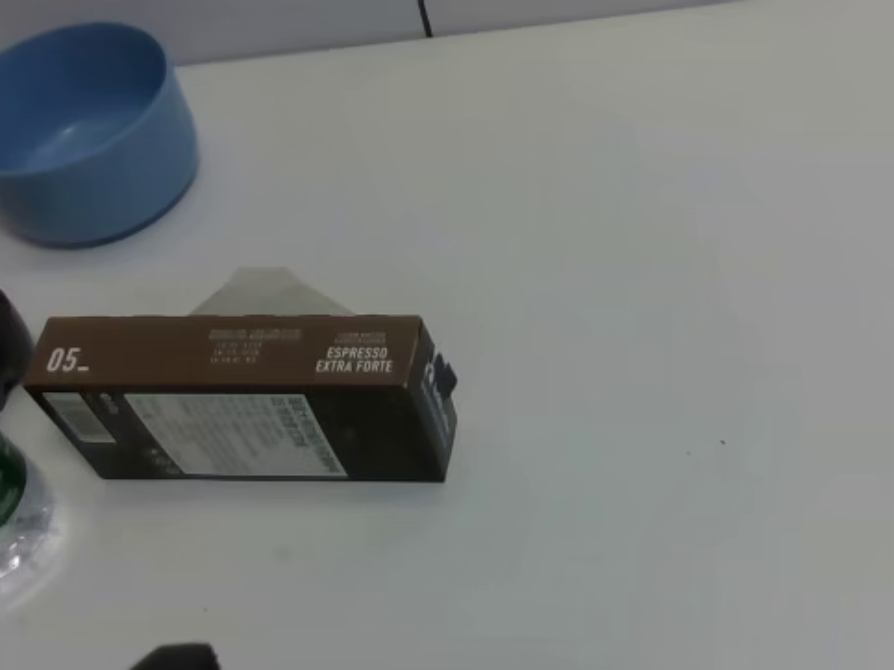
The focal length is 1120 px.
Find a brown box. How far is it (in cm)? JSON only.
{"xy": [198, 397], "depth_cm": 40.8}
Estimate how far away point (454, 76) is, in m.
0.62
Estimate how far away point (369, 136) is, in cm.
59.5
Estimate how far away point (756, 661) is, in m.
0.39
